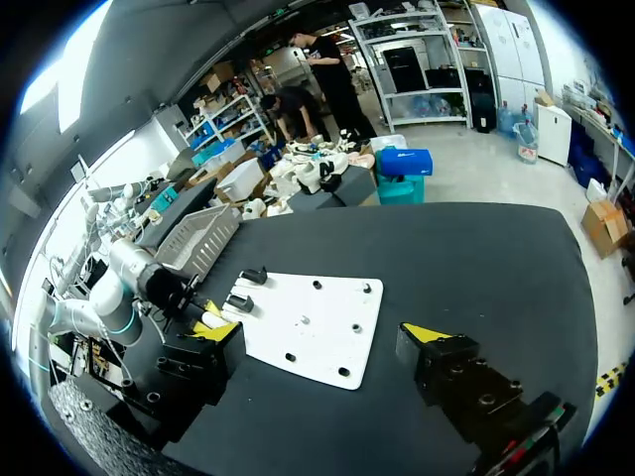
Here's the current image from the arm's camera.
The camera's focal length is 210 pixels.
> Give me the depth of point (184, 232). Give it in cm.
71.6 cm
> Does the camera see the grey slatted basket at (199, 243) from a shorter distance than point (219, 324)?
no
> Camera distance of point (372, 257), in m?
0.336 m
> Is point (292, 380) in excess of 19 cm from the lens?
yes
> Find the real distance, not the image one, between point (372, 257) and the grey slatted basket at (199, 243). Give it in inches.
16.8 in
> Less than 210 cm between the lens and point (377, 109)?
no
